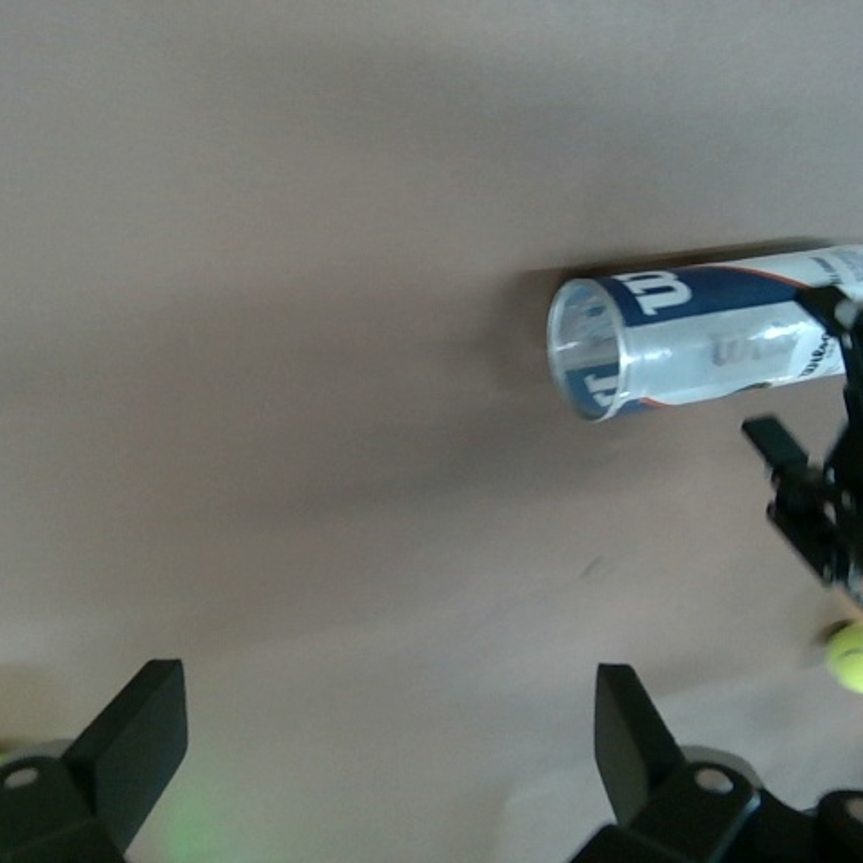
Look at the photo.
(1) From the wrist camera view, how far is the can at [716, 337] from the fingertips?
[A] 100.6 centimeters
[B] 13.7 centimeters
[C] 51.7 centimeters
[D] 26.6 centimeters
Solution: [D]
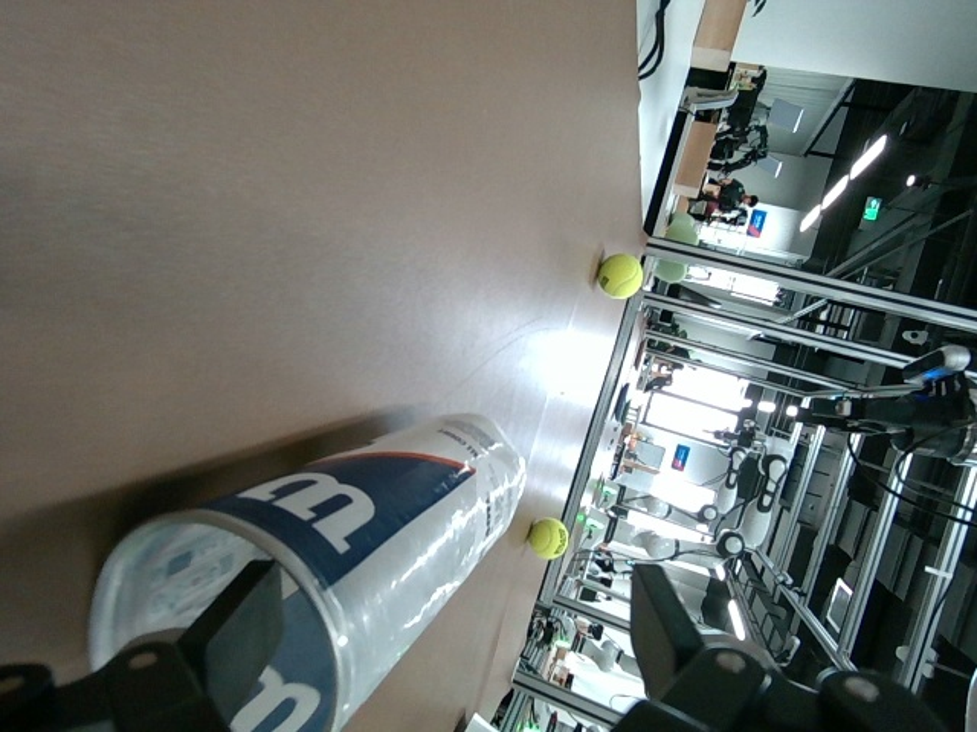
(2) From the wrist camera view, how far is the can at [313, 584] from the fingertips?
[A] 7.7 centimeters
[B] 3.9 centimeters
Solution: [B]
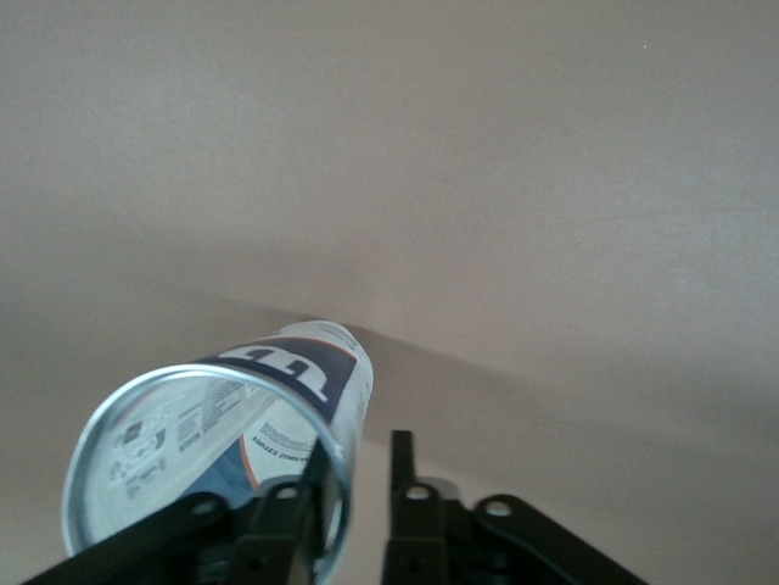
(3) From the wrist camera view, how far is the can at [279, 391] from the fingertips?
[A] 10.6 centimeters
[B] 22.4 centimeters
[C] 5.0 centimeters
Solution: [C]
